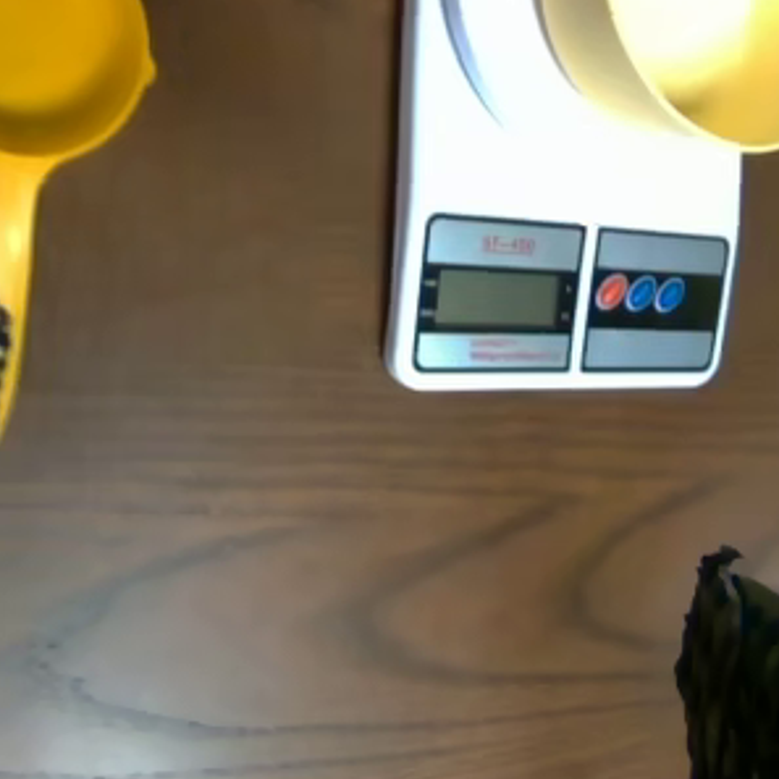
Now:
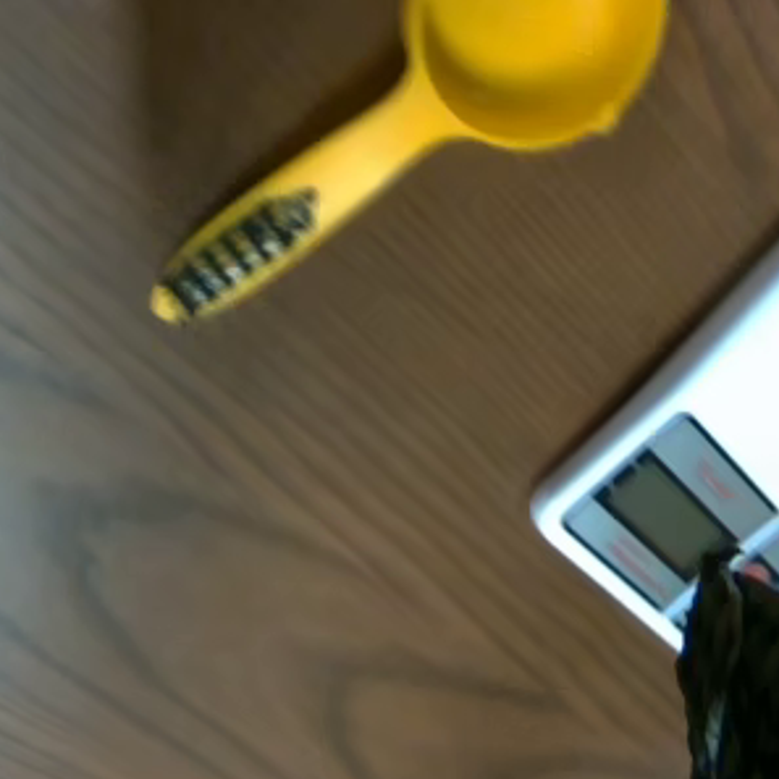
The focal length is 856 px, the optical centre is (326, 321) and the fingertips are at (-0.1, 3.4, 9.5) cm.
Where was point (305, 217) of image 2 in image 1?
out of view
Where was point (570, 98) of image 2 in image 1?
[121, 71]
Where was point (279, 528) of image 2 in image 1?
[207, 545]
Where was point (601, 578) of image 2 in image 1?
[494, 383]
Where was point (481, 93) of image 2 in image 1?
[55, 122]
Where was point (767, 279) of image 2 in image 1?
[410, 61]
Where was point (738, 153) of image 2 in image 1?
out of view
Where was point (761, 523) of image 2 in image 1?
[581, 244]
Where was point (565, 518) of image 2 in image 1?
[417, 363]
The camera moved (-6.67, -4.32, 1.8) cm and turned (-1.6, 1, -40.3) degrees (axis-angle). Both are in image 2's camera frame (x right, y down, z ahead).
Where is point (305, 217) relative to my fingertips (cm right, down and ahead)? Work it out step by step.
Match in image 1: out of view, so can't triangulate
Depth ≈ 22.3 cm
Right of the camera = (x - centre x) × depth / focal length = (305 - 326) × 22.3 / 856 = -0.5 cm
Down from the camera = (y - centre y) × depth / focal length = (217 - 321) × 22.3 / 856 = -2.7 cm
Offset = (right, down, depth) - fingertips = (-0.5, -2.7, 22.3) - (-0.1, 3.4, 9.5) = (-0.4, -6.1, 12.8) cm
If I closed now, would that point be between the fingertips? no
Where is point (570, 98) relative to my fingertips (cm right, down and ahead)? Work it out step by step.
Match in image 1: (121, 71)
Lens distortion: small
Without the rotation = (121, 71) rotated by (1.6, -1, 40.3) degrees = (326, -34)
Disparity in x = 326 - 570 = -244 px
Pixels from centre = 326 - 326 = 0 px
Depth = (focal length × move right - pixels from centre × move ahead) / disparity = (856 × (-6.67) - 0 × 1.8) / (-244) = (-5709.52 - 0) / (-244) = -5709.52 / (-244) = 23.4 cm
Right of the camera = (x - centre x) × depth / focal length = (570 - 326) × 23.4 / 856 = 6.7 cm
Down from the camera = (y - centre y) × depth / focal length = (98 - 321) × 23.4 / 856 = -6.1 cm
Offset = (right, down, depth) - fingertips = (6.7, -6.1, 23.4) - (-0.1, 3.4, 9.5) = (6.8, -9.5, 13.9) cm
If I closed now, would that point be between the fingertips? no
